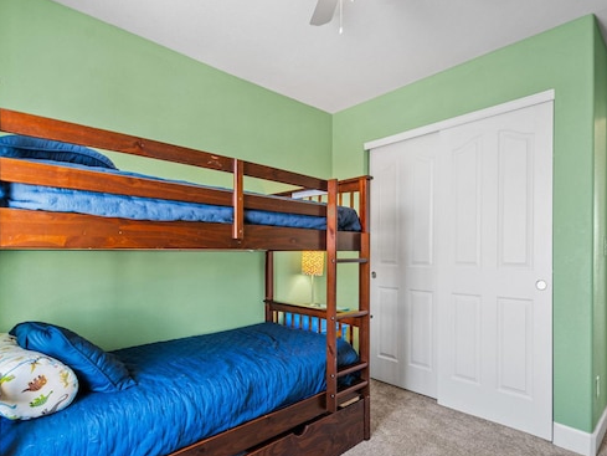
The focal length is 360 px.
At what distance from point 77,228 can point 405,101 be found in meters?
2.84

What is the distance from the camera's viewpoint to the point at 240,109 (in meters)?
2.94

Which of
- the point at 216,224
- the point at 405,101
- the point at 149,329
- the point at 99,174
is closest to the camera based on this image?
the point at 99,174

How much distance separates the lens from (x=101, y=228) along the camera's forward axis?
1.18 m

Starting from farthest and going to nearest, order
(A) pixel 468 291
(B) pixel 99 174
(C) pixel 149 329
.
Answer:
(A) pixel 468 291 → (C) pixel 149 329 → (B) pixel 99 174

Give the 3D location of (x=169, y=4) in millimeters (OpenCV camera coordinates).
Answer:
(-763, -1247, 2071)

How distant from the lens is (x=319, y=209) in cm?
202

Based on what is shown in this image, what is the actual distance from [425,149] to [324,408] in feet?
7.25

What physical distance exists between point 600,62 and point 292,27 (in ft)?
6.43

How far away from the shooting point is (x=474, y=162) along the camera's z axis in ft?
9.13

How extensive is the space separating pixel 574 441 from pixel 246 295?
2.30 metres

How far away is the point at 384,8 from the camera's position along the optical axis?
2.19m

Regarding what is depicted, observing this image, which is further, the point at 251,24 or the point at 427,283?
the point at 427,283

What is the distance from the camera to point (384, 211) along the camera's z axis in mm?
3382

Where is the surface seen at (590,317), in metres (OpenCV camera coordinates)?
(1.67, 0.54, 2.22)

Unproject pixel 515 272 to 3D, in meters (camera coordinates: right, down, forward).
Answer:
(1.43, 0.32, 2.54)

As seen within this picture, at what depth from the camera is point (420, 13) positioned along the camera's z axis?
226cm

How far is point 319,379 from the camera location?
1964 millimetres

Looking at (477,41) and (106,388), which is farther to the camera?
(477,41)

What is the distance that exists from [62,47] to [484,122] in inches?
109

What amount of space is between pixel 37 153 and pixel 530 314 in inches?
112

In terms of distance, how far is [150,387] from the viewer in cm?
139

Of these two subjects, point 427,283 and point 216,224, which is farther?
point 427,283
